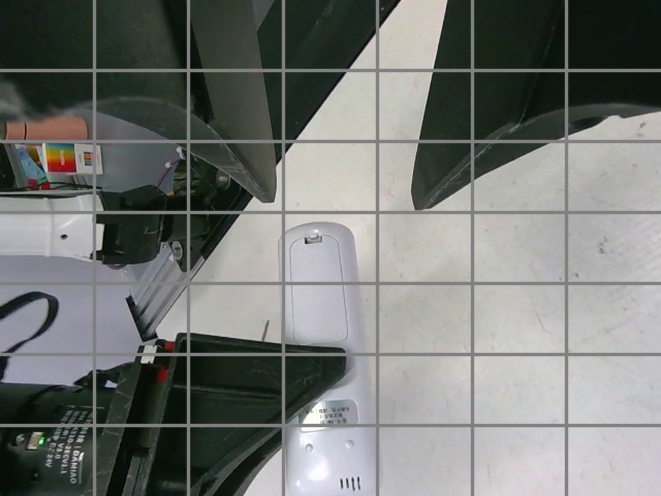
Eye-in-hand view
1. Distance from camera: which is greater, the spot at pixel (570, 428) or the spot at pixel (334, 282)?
I think the spot at pixel (570, 428).
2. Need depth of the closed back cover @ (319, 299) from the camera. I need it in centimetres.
Roughly 20.9 cm from the viewpoint.
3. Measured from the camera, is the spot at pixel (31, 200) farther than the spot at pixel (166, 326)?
No.
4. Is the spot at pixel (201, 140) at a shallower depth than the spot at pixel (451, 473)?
Yes.
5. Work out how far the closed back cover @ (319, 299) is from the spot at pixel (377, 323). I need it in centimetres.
About 21.2 cm.
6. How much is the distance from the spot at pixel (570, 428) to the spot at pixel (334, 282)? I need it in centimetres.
It comes to 23.5 cm.
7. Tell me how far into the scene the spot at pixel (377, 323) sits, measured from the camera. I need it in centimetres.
40.9 cm or so.
